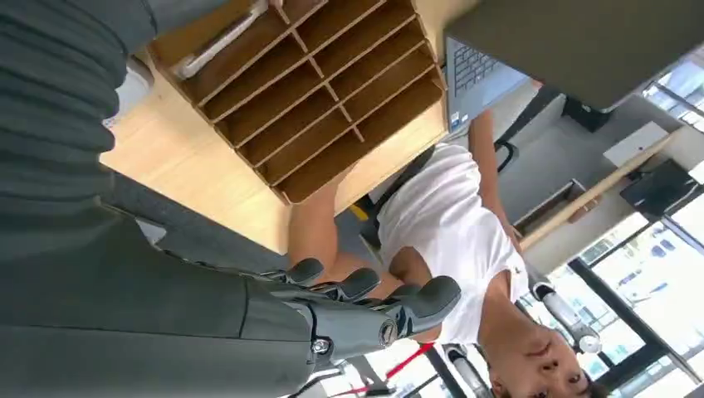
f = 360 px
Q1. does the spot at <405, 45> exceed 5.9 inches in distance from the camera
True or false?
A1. true

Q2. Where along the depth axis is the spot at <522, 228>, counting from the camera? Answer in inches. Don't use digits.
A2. one hundred four inches

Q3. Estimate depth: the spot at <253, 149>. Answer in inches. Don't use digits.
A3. thirteen inches

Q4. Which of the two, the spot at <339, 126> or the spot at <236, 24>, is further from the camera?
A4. the spot at <339, 126>

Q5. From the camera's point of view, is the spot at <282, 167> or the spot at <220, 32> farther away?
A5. the spot at <282, 167>

